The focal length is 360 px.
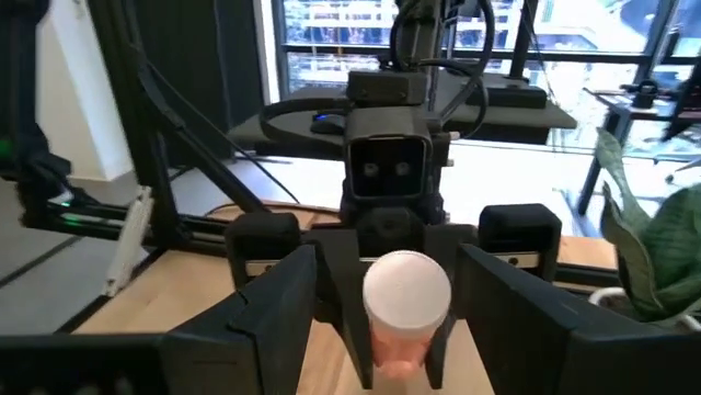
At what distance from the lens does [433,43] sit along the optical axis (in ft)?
1.110

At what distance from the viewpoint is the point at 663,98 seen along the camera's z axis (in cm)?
183.1

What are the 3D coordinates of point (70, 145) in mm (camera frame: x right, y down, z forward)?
(-1960, -361, 2390)

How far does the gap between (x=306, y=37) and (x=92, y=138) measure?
76.89 inches

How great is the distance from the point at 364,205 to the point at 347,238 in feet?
0.116

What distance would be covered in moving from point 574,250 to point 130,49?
678 millimetres

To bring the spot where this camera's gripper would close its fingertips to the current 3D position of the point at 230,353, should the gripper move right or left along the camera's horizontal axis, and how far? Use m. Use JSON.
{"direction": "left", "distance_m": 0.029}

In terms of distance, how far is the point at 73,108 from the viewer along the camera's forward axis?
7.400 ft

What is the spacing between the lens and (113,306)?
0.443m

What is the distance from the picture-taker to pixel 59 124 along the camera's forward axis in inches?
91.55

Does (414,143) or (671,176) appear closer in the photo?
(414,143)

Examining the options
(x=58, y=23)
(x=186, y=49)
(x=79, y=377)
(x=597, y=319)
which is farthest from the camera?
(x=186, y=49)

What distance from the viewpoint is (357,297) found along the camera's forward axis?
0.560ft

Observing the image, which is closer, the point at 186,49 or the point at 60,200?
the point at 60,200

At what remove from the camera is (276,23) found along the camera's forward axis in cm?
322.4

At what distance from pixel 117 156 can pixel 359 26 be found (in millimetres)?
2249

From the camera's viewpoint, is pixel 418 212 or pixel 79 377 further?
pixel 418 212

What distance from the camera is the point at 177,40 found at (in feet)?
8.141

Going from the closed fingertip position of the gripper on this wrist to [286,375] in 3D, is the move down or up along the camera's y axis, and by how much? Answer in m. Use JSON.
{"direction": "down", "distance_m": 0.020}

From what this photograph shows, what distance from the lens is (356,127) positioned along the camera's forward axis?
8.06 inches

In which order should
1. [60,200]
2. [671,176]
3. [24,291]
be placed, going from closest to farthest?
[24,291] < [60,200] < [671,176]

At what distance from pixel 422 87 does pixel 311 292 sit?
18.2 cm

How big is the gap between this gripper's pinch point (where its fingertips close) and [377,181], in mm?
107

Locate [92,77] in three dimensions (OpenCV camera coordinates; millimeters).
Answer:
(-1735, -790, 2291)

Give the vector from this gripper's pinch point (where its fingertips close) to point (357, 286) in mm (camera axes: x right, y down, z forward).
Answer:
(-11, 25, 64)

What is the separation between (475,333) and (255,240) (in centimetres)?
13.1

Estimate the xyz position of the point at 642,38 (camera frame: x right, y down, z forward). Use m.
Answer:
(2.302, -1.288, 2.837)
